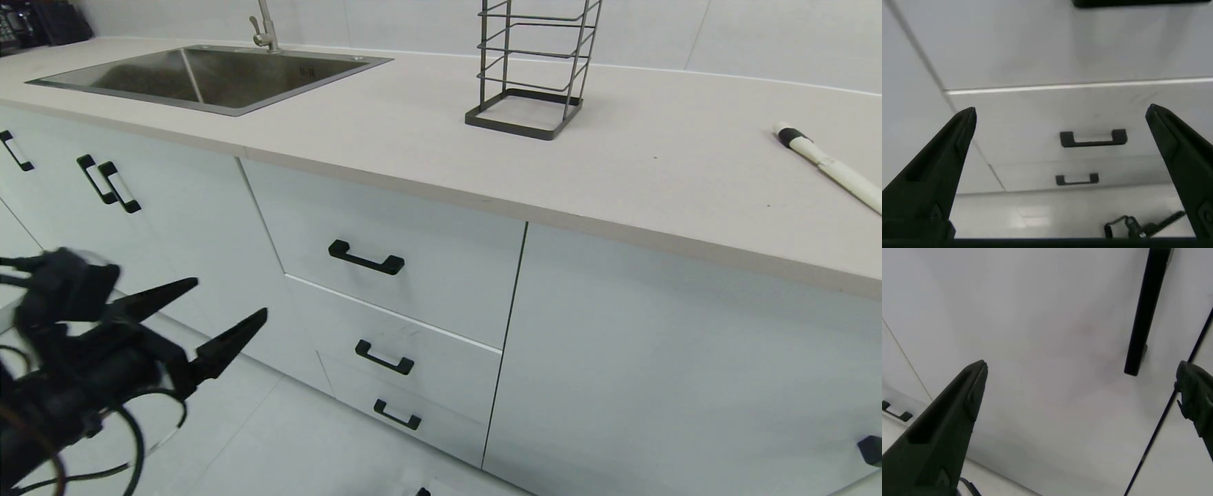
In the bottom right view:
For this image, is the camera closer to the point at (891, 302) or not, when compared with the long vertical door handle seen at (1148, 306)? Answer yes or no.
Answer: No.
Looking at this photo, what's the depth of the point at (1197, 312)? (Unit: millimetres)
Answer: Roughly 171 mm from the viewpoint.
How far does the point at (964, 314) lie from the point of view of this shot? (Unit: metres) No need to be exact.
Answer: The camera is 0.28 m from the point at (964, 314).
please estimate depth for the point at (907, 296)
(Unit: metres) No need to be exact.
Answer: 0.31 m from the camera.
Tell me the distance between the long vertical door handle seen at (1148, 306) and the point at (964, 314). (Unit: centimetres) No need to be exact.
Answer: Somewhere around 20 cm.
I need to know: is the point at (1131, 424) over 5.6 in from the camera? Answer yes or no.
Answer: Yes.
